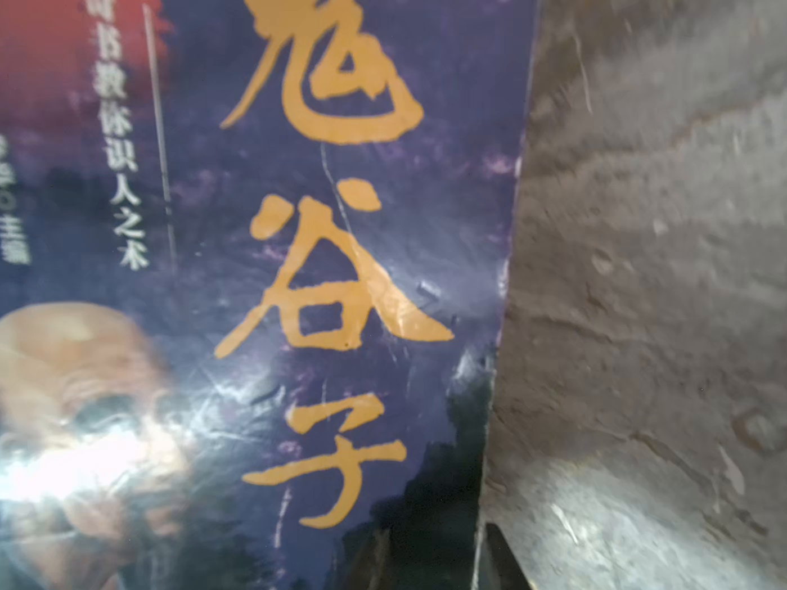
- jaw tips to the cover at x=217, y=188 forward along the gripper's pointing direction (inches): 0.7
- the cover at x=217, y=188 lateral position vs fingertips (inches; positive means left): 1.8
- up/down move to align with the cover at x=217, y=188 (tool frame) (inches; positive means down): -3.1
